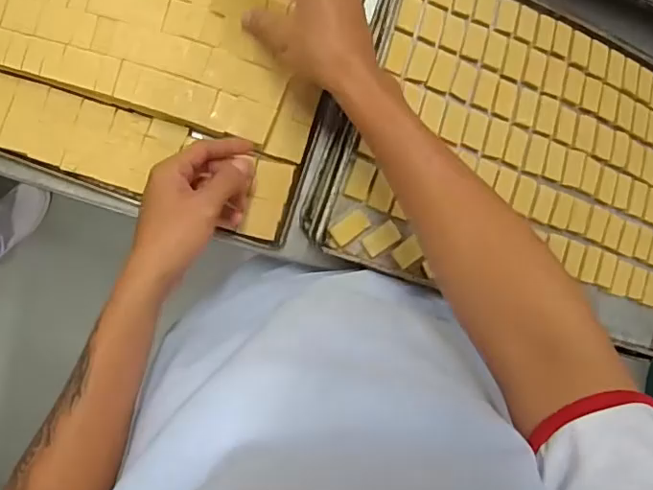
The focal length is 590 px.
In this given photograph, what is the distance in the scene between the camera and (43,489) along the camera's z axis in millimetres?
358

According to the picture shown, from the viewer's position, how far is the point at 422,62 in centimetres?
54.7

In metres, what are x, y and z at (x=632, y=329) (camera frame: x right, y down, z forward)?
(0.350, 0.103, 0.604)

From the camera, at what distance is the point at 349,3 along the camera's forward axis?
43.8 cm

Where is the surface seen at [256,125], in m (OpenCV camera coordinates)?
(-0.063, -0.109, 0.529)

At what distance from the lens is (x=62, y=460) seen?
1.220 feet

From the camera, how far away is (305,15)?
44.0cm

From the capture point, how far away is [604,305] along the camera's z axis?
23.39 inches

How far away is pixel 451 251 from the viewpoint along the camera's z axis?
0.374 meters

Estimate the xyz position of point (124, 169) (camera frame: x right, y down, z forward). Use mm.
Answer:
(-193, -71, 537)

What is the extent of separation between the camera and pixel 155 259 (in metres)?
0.423

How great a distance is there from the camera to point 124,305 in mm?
418
